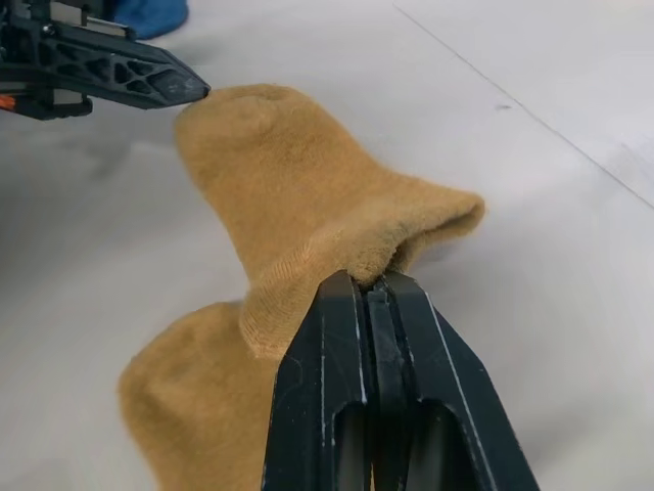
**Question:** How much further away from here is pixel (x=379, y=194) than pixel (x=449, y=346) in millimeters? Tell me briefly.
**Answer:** The front-to-back separation from pixel (x=449, y=346) back to pixel (x=379, y=194) is 83mm.

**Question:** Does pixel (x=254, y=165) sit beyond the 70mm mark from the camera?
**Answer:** Yes.

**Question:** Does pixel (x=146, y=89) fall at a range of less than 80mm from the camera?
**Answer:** No.

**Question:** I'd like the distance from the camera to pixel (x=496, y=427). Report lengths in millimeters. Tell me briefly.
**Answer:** Pixel (x=496, y=427) is at a depth of 54mm.

